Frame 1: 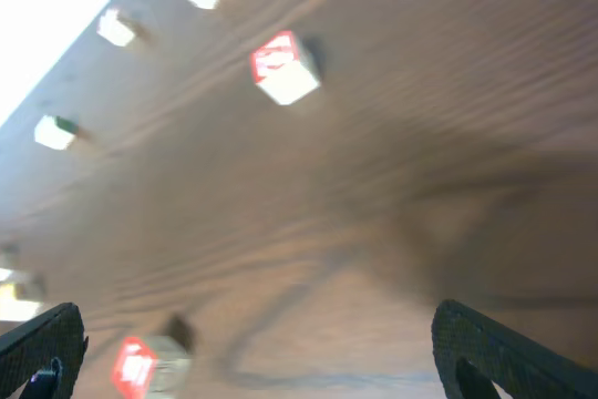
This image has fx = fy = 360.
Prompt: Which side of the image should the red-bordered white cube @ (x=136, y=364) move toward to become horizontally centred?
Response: Right

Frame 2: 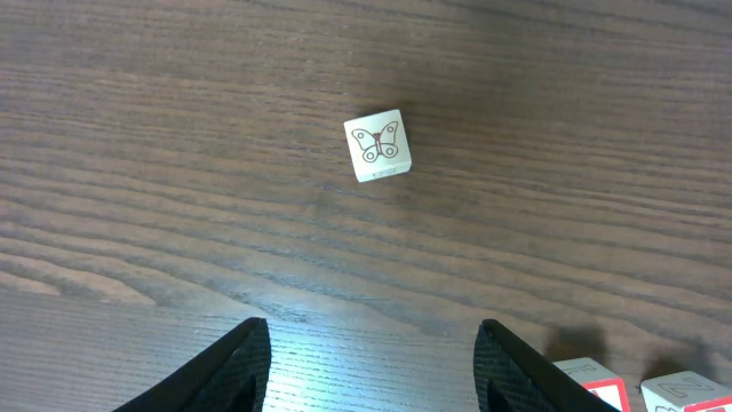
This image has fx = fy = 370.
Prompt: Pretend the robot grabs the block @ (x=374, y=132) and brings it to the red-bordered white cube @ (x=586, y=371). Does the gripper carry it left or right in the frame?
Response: Right

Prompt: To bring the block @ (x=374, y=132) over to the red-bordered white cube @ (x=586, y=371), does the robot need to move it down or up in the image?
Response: Down

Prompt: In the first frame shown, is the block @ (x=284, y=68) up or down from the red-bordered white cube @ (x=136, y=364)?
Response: Up

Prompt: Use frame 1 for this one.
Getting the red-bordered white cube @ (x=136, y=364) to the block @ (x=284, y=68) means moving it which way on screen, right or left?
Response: Right

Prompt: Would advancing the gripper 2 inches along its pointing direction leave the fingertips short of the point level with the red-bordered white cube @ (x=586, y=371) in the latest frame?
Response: Yes

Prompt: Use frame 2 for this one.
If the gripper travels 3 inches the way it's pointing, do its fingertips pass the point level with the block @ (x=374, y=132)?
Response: No

